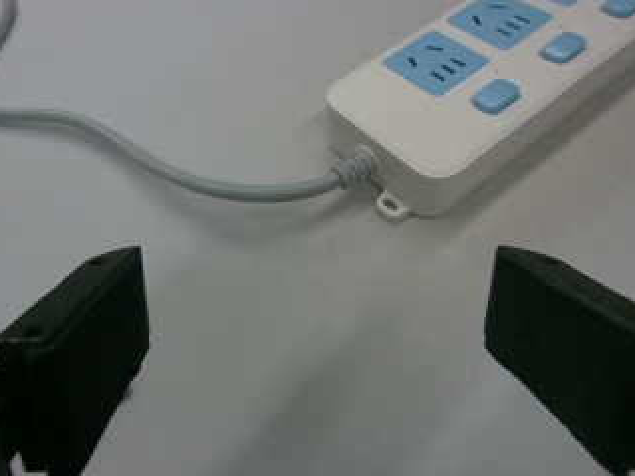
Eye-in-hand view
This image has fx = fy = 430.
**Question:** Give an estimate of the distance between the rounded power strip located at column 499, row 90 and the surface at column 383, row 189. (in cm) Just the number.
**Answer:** 6.0

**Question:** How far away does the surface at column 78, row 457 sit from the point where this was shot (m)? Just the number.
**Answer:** 0.066

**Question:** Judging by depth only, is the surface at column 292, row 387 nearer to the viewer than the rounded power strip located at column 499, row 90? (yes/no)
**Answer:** yes

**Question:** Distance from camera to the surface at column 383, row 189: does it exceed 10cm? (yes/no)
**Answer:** yes

